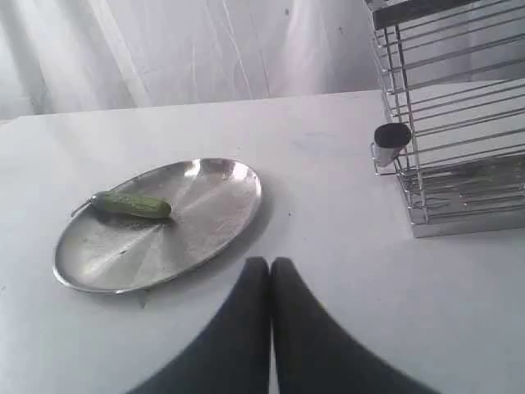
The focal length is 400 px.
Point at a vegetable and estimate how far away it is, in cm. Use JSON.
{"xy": [130, 203], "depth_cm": 54.4}
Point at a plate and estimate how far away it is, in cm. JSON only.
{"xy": [213, 214], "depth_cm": 51.1}
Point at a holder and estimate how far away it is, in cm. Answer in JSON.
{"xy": [459, 124], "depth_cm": 58.5}
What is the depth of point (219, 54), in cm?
94.1
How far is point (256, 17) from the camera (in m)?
0.857
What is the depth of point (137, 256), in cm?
47.6
